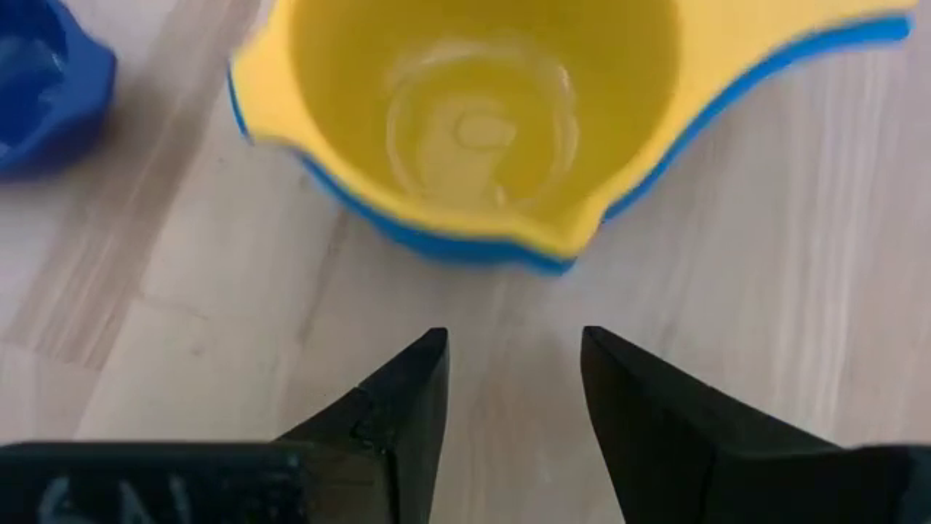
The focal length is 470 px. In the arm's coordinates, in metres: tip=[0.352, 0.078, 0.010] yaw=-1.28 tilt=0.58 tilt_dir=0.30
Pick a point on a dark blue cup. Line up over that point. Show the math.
Dark blue cup: pixel (73, 96)
Going straight down, the gripper lands at: (509, 348)
Offset right in the picture ≈ -0.102 m
Offset up in the picture ≈ 0.056 m
Picture right, in the arm's axes = (cos(yaw), sin(yaw)) = (cos(-1.28), sin(-1.28)) = (0.287, -0.958)
Picture up, in the arm's axes = (-sin(yaw), cos(yaw)) = (0.958, 0.287)
Move = offset right * picture right + offset up * picture up = -0.102 * (0.287, -0.958) + 0.056 * (0.958, 0.287) = (0.024, 0.114) m
New position = tip + move = (0.352, 0.078) + (0.024, 0.114) = (0.376, 0.192) m
Length of the move = sqrt(0.024^2 + 0.114^2) = 0.116 m
Lined up before the move (within 0.02 m)? 0.116 >= 0.02, so no
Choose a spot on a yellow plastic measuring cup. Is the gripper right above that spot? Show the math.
Yellow plastic measuring cup: pixel (486, 117)
Going straight down, the gripper lands at: (509, 348)
Offset right in the picture ≈ -0.006 m
Offset up in the picture ≈ 0.062 m
Picture right, in the arm's axes = (cos(yaw), sin(yaw)) = (cos(-1.28), sin(-1.28)) = (0.287, -0.958)
Picture up, in the arm's axes = (-sin(yaw), cos(yaw)) = (0.958, 0.287)
Move = offset right * picture right + offset up * picture up = -0.006 * (0.287, -0.958) + 0.062 * (0.958, 0.287) = (0.058, 0.024) m
New position = tip + move = (0.352, 0.078) + (0.058, 0.024) = (0.410, 0.102) m
Length of the move = sqrt(0.058^2 + 0.024^2) = 0.063 m
Lined up (within 0.02 m)? 0.063 >= 0.02, so no
